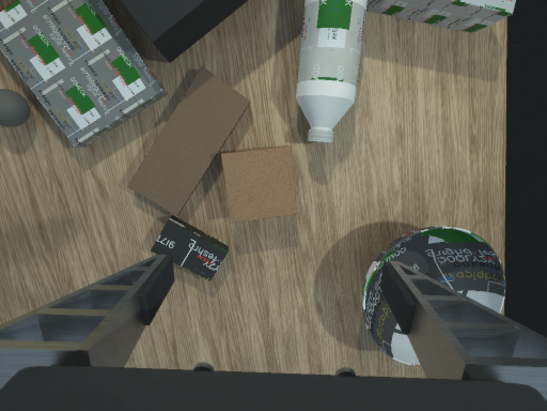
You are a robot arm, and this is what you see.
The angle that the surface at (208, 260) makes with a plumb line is 90°.
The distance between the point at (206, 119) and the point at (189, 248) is 15.6 centimetres.
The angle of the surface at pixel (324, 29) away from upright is 61°.
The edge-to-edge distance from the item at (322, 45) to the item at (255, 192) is 2.2 centimetres.
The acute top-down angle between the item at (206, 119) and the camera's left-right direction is 56°.
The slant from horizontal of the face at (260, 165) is 0°.
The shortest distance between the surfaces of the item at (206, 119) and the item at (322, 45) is 5.2 centimetres.
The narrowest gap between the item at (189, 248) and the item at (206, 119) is 0.7 centimetres.
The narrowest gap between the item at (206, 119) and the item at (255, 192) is 0.4 centimetres.
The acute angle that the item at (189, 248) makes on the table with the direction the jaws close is 30°.
